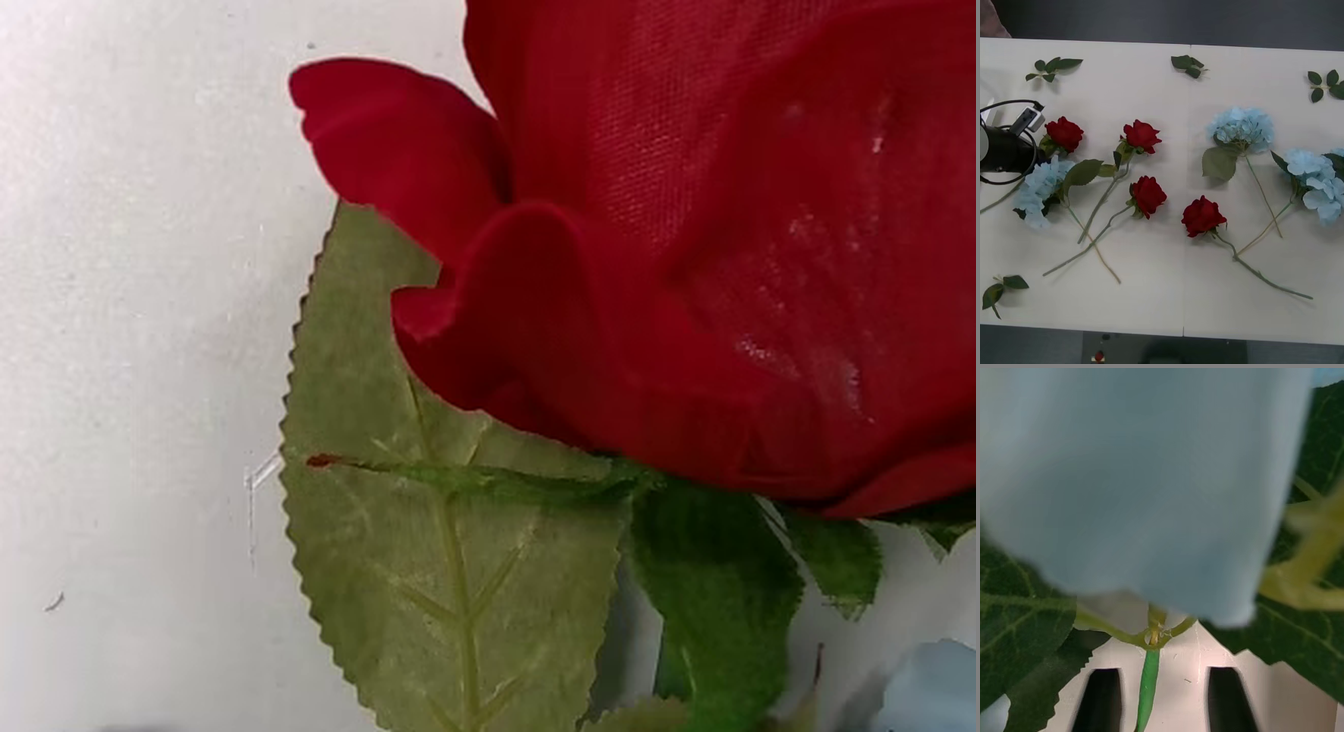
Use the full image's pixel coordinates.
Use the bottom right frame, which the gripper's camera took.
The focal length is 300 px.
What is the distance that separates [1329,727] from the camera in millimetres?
137

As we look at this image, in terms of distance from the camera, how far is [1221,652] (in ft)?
0.41

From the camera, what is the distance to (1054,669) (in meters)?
0.12

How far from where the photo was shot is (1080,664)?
0.12m

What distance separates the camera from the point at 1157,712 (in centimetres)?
13.1

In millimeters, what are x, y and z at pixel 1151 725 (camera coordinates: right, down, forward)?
(-4, 75, 133)

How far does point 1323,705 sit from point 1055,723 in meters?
0.12

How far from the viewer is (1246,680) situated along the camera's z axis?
0.13 metres

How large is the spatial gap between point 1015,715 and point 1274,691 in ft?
0.34

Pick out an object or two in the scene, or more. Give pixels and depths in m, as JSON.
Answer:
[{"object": "thin green stem", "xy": [1149, 687], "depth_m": 0.127}]

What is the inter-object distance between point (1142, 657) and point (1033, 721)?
46 millimetres

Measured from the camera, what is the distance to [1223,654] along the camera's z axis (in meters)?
0.12

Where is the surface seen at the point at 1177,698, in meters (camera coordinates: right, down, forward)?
(0.007, 0.062, 0.129)

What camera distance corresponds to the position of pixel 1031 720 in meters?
0.11
